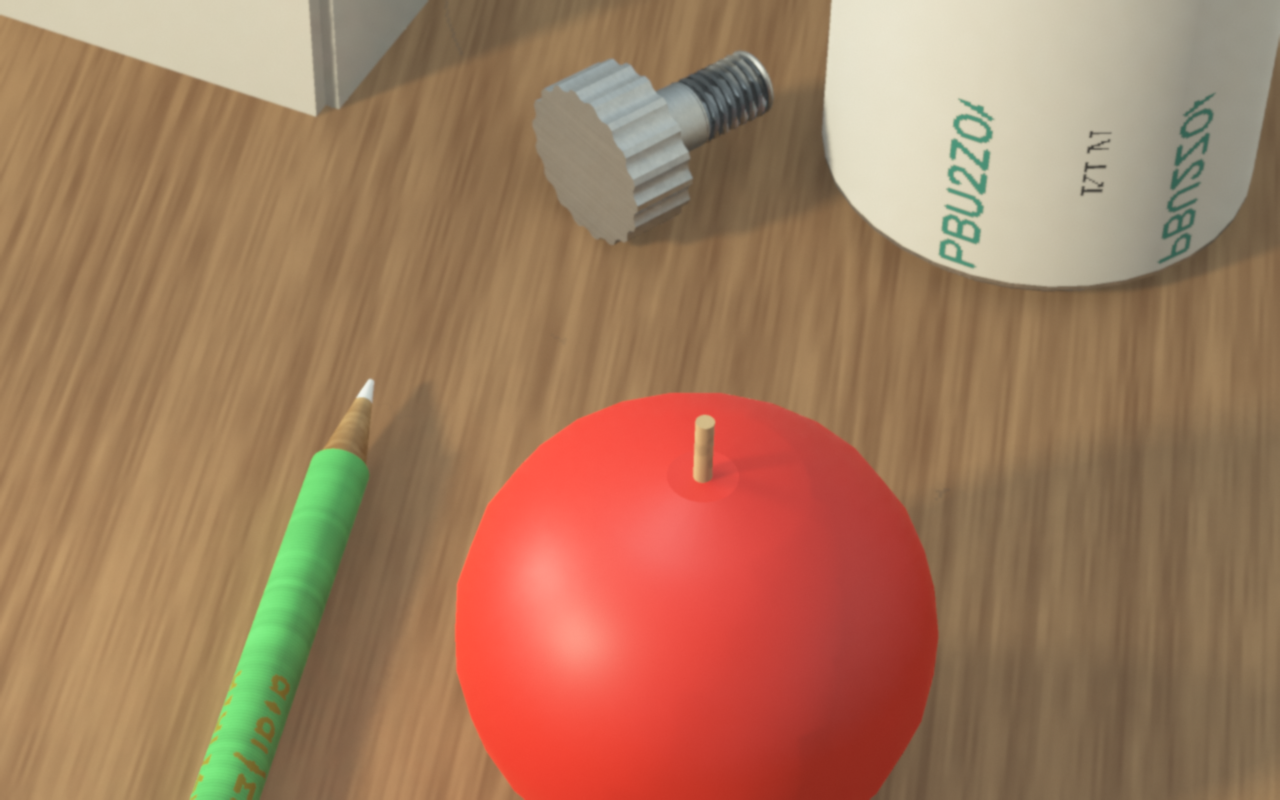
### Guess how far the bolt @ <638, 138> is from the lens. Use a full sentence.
From where the picture was taken, the bolt @ <638, 138> is about 54.4 cm away.

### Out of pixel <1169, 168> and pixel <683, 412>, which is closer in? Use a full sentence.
Out of pixel <1169, 168> and pixel <683, 412>, closest to the camera is pixel <683, 412>.

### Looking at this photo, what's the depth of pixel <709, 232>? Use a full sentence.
The scene depth at pixel <709, 232> is 56.5 cm.

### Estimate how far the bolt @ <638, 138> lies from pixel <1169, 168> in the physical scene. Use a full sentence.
Taking depth into account, pixel <1169, 168> and the bolt @ <638, 138> are 8.6 cm apart.

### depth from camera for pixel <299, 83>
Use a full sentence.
The camera's distance to pixel <299, 83> comes out to 58.1 cm.

